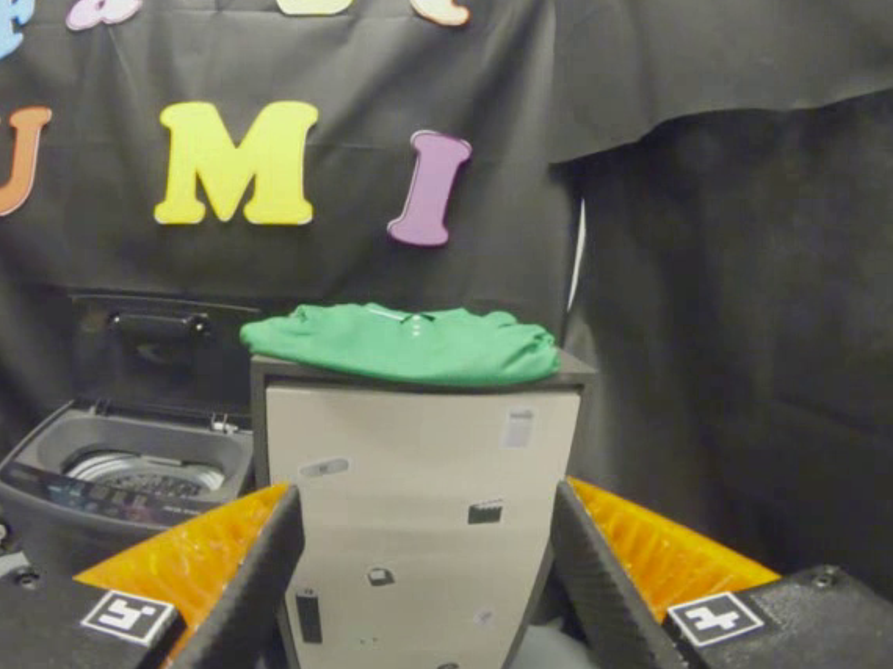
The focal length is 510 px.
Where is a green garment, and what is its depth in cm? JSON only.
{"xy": [447, 347], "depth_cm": 55.7}
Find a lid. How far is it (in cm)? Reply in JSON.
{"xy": [196, 370], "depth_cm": 89.4}
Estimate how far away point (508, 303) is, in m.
1.17
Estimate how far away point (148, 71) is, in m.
0.94
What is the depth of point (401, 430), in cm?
51.7
